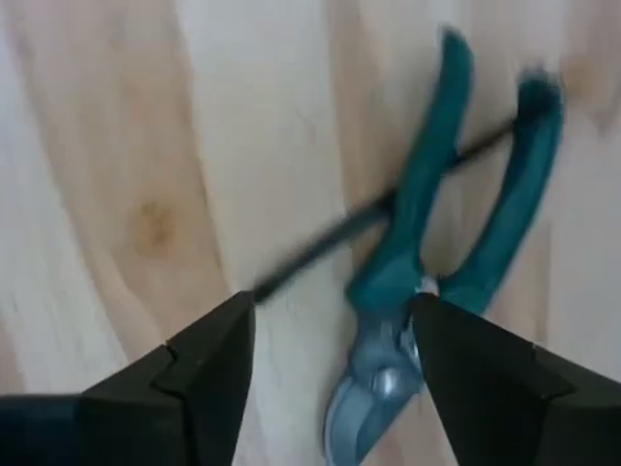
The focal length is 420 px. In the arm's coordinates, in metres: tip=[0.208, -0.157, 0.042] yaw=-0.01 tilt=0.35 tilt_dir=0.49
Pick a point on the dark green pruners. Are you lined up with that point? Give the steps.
Dark green pruners: at (400, 271)
Where the gripper would land: (288, 266)
Gap right in the picture ≈ 0.039 m
Gap up in the picture ≈ -0.002 m
Picture right, in the arm's axes = (cos(yaw), sin(yaw)) = (cos(-0.01), sin(-0.01)) = (1.000, -0.010)
Picture up, in the arm's axes = (-sin(yaw), cos(yaw)) = (0.010, 1.000)
Move = gap right * picture right + gap up * picture up = 0.039 * (1.000, -0.010) + (-0.002) * (0.010, 1.000) = (0.039, -0.002) m
Target = tip + move = (0.208, -0.157) + (0.039, -0.002) = (0.247, -0.159) m
Distance to move = sqrt(0.039^2 + (-0.002)^2) = 0.039 m
Lined up (within 0.02 m)? 0.039 >= 0.02, so no
